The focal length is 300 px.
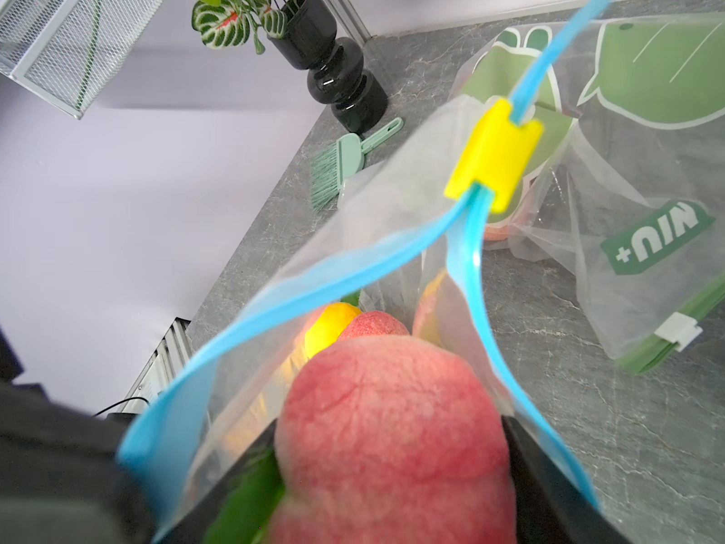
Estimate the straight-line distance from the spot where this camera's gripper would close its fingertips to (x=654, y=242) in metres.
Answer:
0.177

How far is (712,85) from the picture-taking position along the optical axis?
163 millimetres

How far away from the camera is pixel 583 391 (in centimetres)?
21.7

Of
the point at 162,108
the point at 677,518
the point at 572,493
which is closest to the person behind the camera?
the point at 572,493

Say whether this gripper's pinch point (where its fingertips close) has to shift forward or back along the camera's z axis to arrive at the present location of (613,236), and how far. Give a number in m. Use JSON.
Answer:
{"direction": "forward", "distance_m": 0.070}

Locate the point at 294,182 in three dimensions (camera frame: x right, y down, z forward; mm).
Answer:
(-131, -168, 618)

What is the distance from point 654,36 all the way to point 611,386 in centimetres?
22.8

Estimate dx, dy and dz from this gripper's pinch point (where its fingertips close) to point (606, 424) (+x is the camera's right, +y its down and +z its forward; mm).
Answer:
(163, 52, 106)

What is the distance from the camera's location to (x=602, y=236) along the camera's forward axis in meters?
0.170

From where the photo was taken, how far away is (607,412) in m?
0.204

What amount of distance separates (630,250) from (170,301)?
756 mm

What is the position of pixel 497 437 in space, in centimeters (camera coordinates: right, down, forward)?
(3.3, 3.8, 7.2)

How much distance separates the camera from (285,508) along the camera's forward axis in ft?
0.234

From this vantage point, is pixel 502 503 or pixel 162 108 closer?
pixel 502 503

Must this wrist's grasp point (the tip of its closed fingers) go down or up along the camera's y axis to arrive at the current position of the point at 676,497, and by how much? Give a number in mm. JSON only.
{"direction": "down", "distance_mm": 80}

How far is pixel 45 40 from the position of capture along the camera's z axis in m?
0.353

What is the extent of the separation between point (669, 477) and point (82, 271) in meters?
0.801

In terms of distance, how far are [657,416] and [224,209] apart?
27.67 inches

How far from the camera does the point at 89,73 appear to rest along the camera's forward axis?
40.2 centimetres

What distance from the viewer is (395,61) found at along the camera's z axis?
560 millimetres

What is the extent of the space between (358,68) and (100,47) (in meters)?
0.323

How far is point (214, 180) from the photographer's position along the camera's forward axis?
631 mm

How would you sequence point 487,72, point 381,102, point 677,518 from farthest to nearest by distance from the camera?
point 381,102 → point 487,72 → point 677,518

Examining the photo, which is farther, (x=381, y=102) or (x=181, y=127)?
(x=181, y=127)

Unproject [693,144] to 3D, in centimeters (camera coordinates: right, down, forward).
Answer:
(20.1, -7.2, 16.5)

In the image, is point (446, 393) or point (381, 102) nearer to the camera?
point (446, 393)

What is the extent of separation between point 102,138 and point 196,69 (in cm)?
18.6
